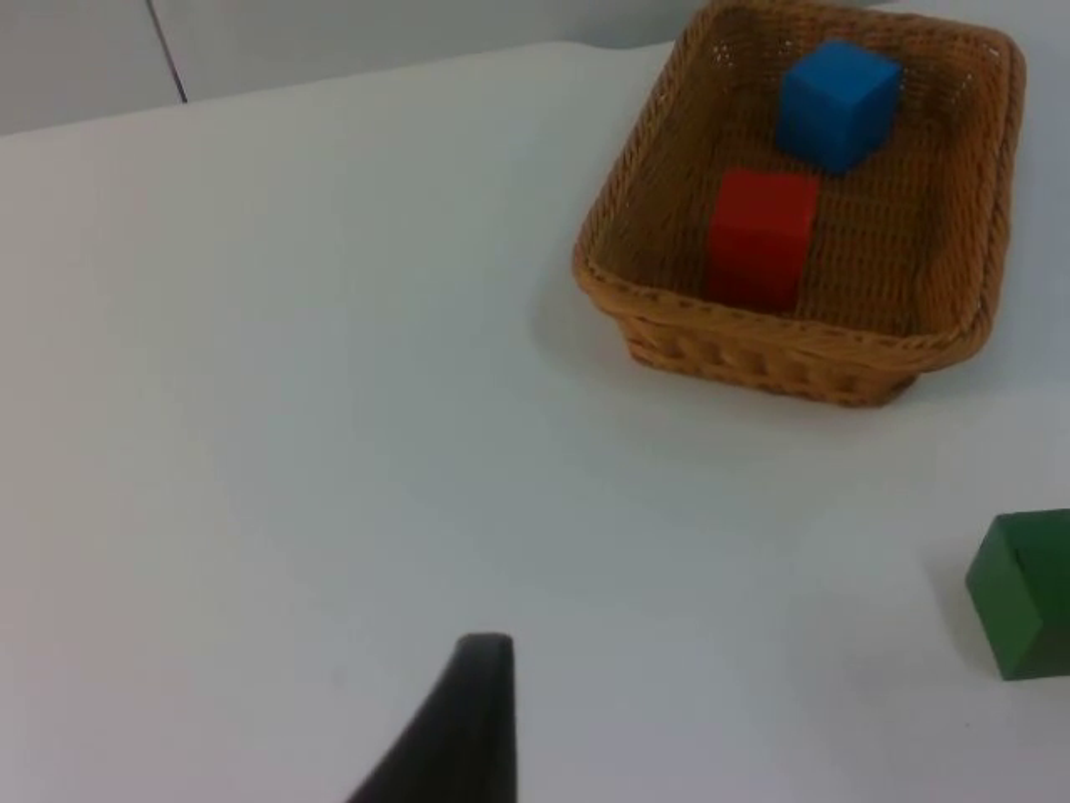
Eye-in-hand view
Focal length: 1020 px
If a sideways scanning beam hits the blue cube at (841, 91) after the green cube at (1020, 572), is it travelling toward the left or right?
left
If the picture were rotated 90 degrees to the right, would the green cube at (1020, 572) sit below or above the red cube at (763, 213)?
below
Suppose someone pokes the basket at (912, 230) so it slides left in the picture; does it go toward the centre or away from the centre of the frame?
toward the centre
